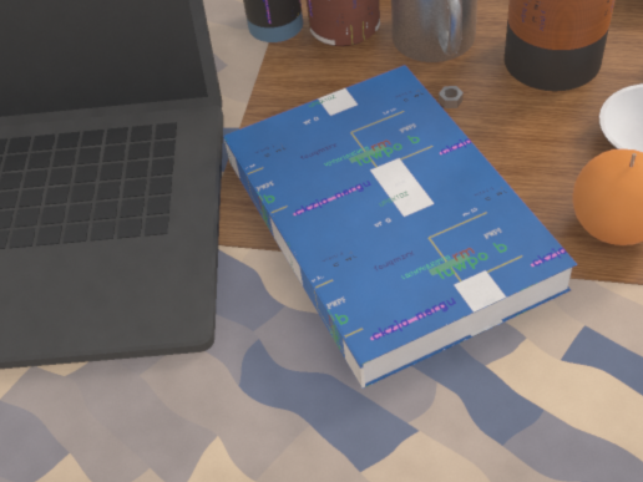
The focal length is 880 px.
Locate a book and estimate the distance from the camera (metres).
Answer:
(395, 223), 0.572 metres

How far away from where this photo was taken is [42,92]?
674mm

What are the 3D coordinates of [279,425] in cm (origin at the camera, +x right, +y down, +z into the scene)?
(-2.5, 11.0, 52.0)

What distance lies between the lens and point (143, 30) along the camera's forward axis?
2.114 ft

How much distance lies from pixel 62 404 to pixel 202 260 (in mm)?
127

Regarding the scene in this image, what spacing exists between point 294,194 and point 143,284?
117mm

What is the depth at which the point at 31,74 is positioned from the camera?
0.664 metres

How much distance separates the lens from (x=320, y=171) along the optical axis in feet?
1.992

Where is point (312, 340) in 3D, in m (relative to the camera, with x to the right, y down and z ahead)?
(-0.006, 0.063, 0.555)

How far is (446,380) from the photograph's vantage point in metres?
0.529

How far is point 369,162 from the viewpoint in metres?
0.608

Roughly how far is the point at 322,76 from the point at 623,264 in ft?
0.934

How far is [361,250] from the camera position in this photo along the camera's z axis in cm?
56.0

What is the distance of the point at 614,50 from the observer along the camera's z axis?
0.700m

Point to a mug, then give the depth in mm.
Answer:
(428,4), 668 mm

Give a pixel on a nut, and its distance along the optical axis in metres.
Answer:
(447,94), 0.681 metres
